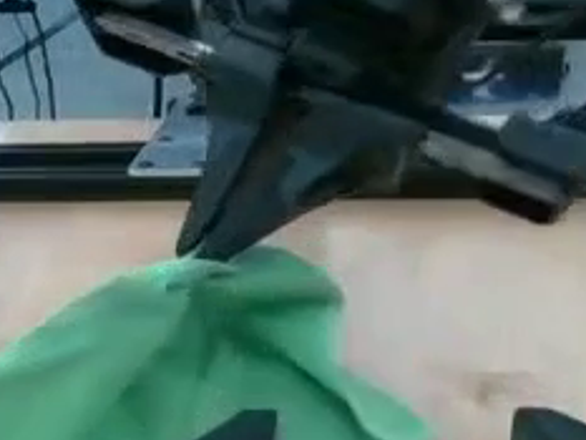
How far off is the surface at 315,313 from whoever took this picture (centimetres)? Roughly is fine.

31 cm

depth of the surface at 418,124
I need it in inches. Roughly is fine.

11 in

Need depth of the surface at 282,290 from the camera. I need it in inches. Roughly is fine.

12 in

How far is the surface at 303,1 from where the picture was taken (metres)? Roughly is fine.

0.27 m

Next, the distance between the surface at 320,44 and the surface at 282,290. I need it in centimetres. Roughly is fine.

9 cm

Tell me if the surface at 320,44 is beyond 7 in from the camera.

Yes

